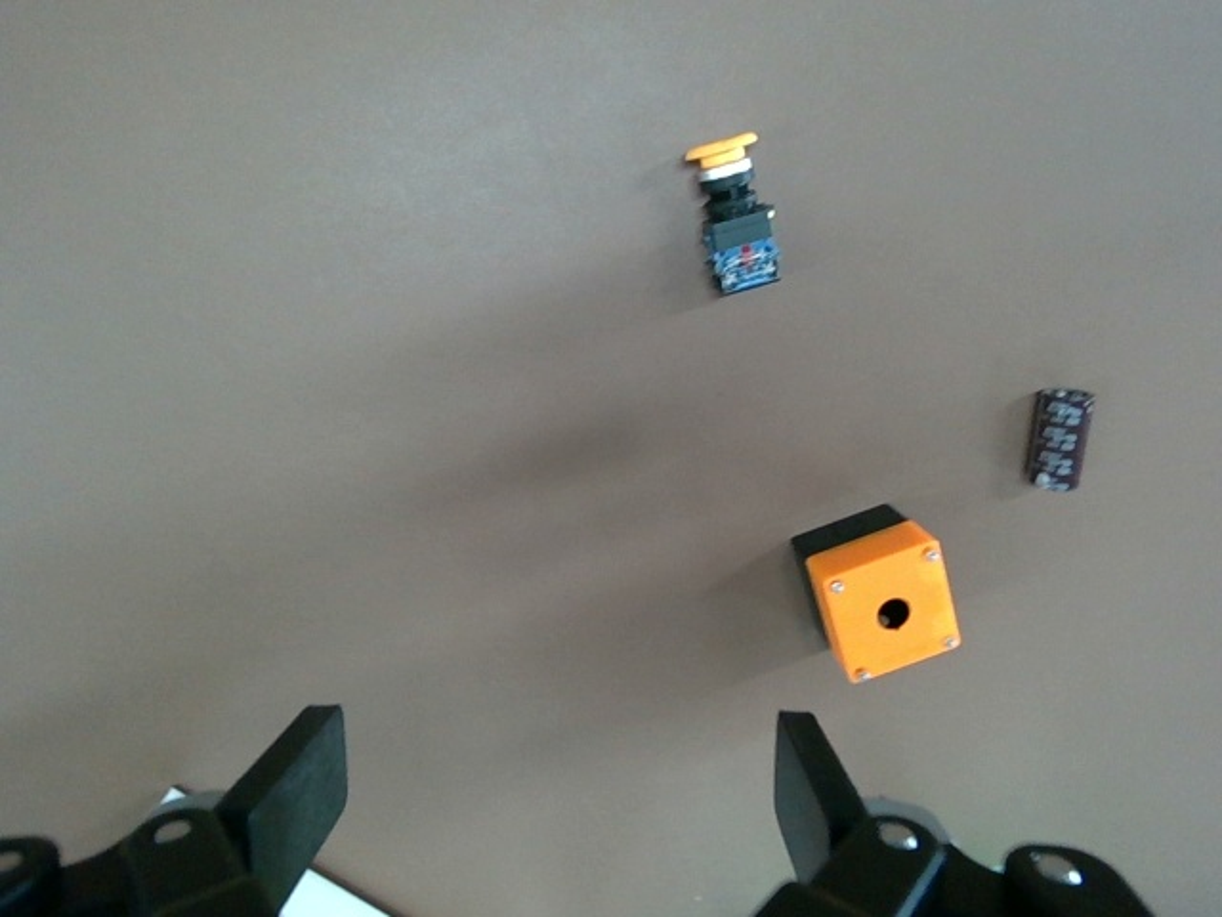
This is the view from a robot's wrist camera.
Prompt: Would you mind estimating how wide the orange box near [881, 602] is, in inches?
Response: It's about 3.2 inches across.

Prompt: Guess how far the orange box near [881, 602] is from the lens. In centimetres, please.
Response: 44.2 centimetres from the camera.

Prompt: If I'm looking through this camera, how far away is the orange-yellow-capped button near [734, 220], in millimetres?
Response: Somewhere near 398 millimetres.

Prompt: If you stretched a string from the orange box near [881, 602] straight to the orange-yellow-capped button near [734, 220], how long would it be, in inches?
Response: Estimated: 9.4 inches.

